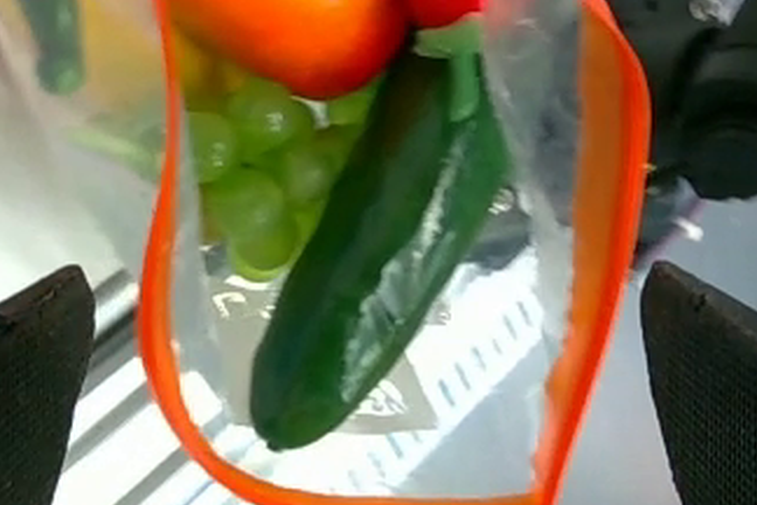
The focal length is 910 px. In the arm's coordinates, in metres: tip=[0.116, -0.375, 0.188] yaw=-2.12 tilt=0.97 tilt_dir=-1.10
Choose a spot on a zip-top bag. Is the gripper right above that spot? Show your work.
Zip-top bag: pixel (342, 99)
Spot straight below the gripper: (32, 177)
Offset right in the picture ≈ 0.054 m
Offset up in the picture ≈ 0.025 m
Picture right, in the arm's axes = (cos(yaw), sin(yaw)) = (cos(-2.12), sin(-2.12)) = (-0.522, -0.853)
Picture up, in the arm's axes = (-sin(yaw), cos(yaw)) = (0.853, -0.522)
Move = offset right · picture right + offset up · picture up = 0.054 · (-0.522, -0.853) + 0.025 · (0.853, -0.522) = (-0.007, -0.059) m
New position = tip + move = (0.116, -0.375) + (-0.007, -0.059) = (0.109, -0.434) m
Length of the move = √((-0.007)² + (-0.059)²) = 0.059 m
Lined up (within 0.02 m)? 0.059 ≥ 0.02, so no
